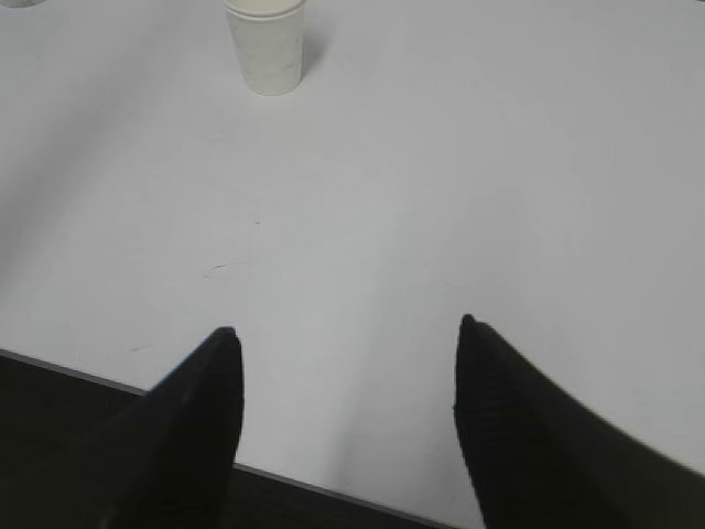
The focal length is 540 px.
Estimate how far from the lens the cup at pixel <266, 42> is. In centimetres, please.

About 43.9 centimeters

distance camera point <595, 187>
In centimetres, please.

About 44.7 centimeters

I need the actual distance from the cup at pixel <266, 42> to point <272, 349>, not the on-screen one. In centimetres, please.

About 24.8 centimeters

How far back from the lens is point <50, 190>? In centimetres, please.

About 41.9 centimeters

Quick check: how far is point <50, 190> from point <595, 187>? In centimetres, please.

About 43.3 centimeters

What depth does the camera see point <606, 235> at? In centimetres, please.

About 42.0 centimeters

